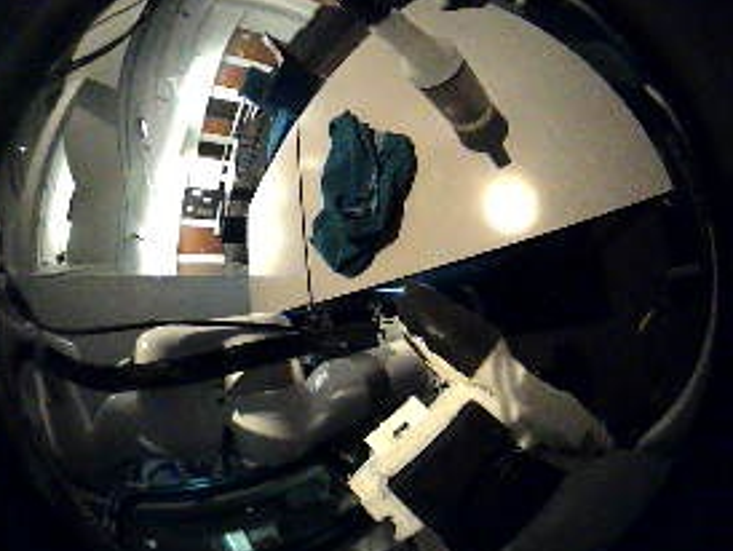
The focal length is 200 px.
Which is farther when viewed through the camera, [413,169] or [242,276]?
[242,276]

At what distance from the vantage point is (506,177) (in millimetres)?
238

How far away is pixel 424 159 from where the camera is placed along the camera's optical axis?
33.8 centimetres

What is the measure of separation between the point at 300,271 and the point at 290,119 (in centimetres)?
187.4

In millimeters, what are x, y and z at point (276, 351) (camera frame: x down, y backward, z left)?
(79, -188, 92)

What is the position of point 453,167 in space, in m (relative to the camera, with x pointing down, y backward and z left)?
(-0.178, -0.298, -0.144)

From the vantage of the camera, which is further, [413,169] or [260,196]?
[260,196]

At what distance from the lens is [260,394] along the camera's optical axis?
171mm

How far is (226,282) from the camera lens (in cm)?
186.0

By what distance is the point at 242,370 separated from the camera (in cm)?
16.0

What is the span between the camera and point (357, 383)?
22.2cm

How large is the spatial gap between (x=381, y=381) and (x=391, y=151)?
1.325 ft

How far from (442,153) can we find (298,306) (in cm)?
59.7

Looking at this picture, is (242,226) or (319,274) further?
(242,226)

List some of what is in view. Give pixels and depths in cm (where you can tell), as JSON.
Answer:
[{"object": "spray bottle", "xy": [456, 89]}, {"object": "pale table", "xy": [592, 132]}, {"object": "crumpled teal cloth", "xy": [362, 191], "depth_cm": 42.0}]

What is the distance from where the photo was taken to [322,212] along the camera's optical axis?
1.777 ft

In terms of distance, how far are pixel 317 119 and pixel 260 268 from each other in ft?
2.536

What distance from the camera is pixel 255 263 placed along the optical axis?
1.083m
